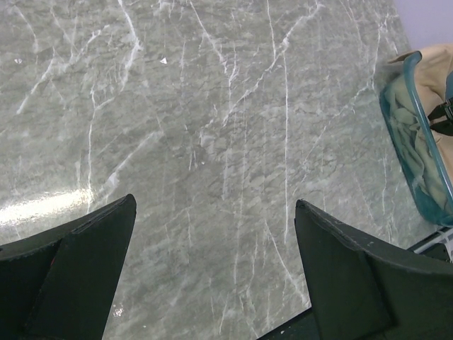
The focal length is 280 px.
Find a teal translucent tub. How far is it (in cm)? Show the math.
Location: (406, 120)
Opposite edges: (399, 76), (435, 223)
Span in the image = sqrt((435 - 399)**2 + (223 - 76)**2) = 151 px
Actual span ~ 29.6 cm
Depth = focal length * actual span / span in the image = 280 * 29.6 / 151 = 54.9 cm
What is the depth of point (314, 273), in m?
0.116
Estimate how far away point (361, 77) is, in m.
0.559
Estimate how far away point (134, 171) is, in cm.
35.7
